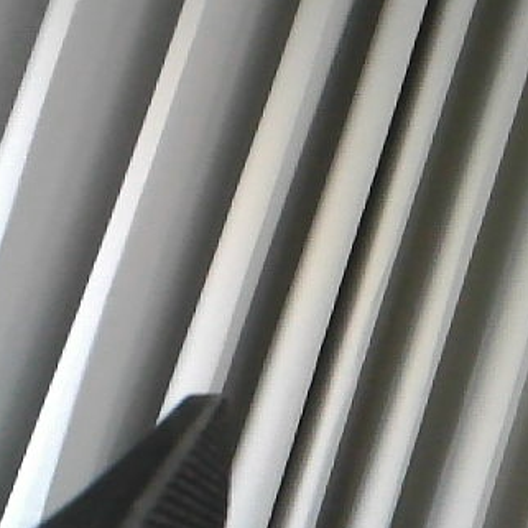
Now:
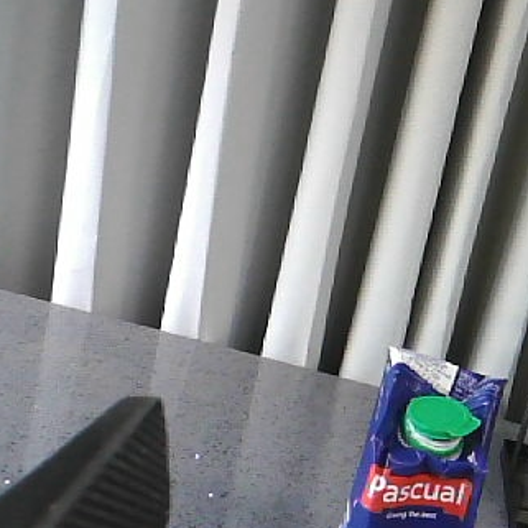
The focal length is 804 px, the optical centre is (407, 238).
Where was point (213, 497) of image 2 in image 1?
out of view
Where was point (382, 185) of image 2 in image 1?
[240, 430]
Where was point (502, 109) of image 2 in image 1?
[360, 363]
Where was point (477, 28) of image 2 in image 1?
[342, 290]
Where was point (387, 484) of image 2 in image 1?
out of view
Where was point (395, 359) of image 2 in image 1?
out of view
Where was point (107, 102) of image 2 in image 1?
out of view
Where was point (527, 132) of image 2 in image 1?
[382, 386]
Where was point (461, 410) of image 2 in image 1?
out of view
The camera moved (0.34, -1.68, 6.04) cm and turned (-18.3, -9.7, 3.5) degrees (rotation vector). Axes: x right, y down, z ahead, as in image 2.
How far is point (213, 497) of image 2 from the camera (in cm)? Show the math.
Same point in image 1: out of view, so can't triangulate
Depth by eye ~ 59.7 cm
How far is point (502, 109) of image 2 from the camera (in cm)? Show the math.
Same point in image 1: (360, 363)
Lens distortion: small
Without the rotation = (360, 363) rotated by (18.3, 9.7, -3.5) degrees = (497, 102)
Disparity in y = 102 - 109 = -7 px, too small to triangulate
Depth by eye ~ 75.0 cm
